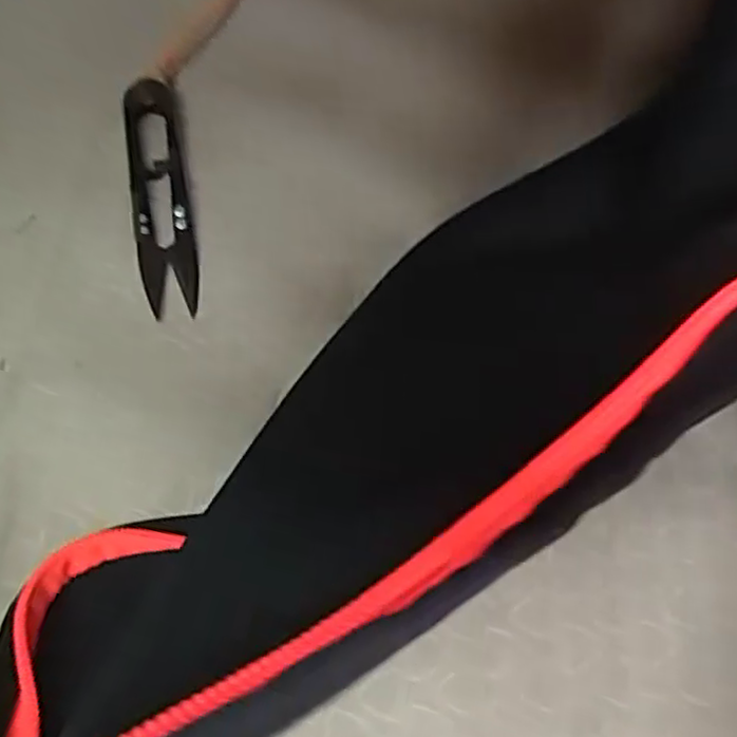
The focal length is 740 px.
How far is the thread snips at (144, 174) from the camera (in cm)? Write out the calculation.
Opposite edges: (135, 81), (161, 316)
Actual size ≈ 9.1 cm
Size in pixels = √((161 - 135)² + (316 - 81)²) = 236 px
Distance from the camera = focal length · actual size / size in pixels = 740 · 9.1 / 236 = 28.5 cm
